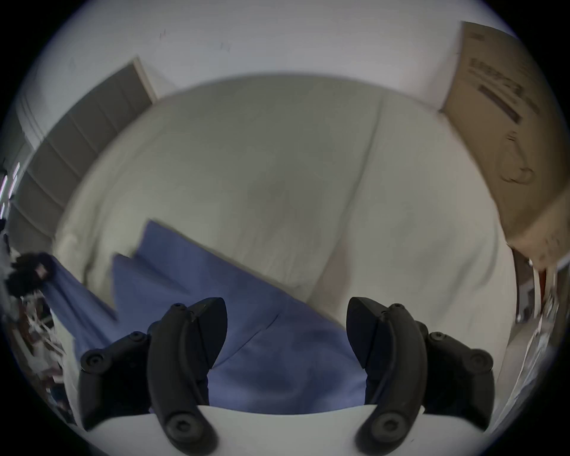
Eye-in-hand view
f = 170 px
Where along the depth axis is pixel (164, 144), counting from the camera?
Answer: 26.7 centimeters.
In this picture, how far from the camera is pixel (195, 149)?
Answer: 23.9 centimeters.
how far between pixel (271, 179) and pixel (264, 203)
Answer: 3.6 centimeters.
How far apart are pixel (195, 149) and pixel (241, 186) in real space, point to point?
Answer: 13.5 centimeters.
Let me know whether pixel (410, 220) is farther from the camera than 27 centimeters. Return a boolean.
Answer: False
What depth does the camera see pixel (271, 179) at?
Answer: 19.6 centimeters.
